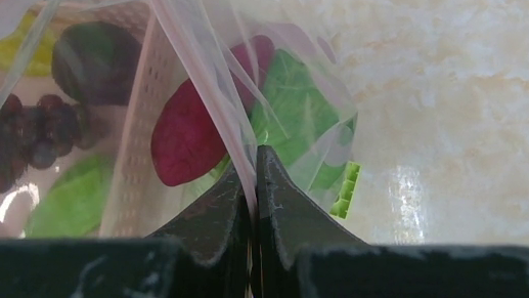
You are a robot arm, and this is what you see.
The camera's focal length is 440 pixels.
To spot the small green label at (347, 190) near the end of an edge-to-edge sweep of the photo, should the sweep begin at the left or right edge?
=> Left.
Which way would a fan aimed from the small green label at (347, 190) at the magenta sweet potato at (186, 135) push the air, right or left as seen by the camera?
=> Left.
